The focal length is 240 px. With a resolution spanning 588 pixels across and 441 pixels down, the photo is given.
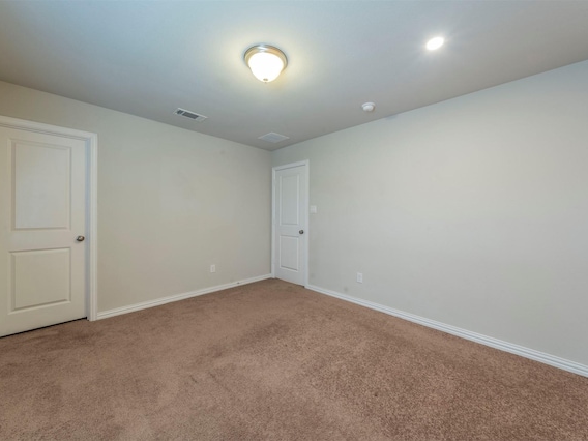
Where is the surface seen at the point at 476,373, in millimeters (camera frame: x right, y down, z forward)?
(1403, 1172, 1821)

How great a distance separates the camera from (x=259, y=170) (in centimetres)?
435

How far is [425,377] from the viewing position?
1.77 m

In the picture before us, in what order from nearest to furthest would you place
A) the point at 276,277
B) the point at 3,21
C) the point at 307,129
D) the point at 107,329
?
the point at 3,21 → the point at 107,329 → the point at 307,129 → the point at 276,277

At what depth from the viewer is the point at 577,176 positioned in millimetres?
1854

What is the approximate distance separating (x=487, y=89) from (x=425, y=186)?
3.34ft

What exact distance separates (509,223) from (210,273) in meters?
3.69

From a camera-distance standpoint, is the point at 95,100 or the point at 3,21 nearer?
the point at 3,21

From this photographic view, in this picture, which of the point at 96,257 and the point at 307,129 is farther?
the point at 307,129

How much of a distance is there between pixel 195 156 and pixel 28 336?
262cm

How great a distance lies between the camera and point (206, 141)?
362 cm

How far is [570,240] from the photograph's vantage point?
1.88 m

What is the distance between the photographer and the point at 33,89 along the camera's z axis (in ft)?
7.79

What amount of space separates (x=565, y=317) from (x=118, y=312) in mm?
4378

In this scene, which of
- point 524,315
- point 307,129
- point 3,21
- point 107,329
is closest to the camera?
point 3,21

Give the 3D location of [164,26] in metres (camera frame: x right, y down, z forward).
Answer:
(-0.85, -1.27, 1.57)

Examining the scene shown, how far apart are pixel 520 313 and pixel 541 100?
1826 millimetres

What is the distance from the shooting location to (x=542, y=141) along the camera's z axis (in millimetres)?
1984

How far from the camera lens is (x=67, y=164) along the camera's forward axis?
8.51 ft

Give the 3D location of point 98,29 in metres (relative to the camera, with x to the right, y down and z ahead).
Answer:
(-1.30, -1.28, 1.61)

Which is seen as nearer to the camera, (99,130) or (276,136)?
(99,130)

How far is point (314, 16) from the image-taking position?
1473mm

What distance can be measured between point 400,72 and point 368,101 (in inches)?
20.7
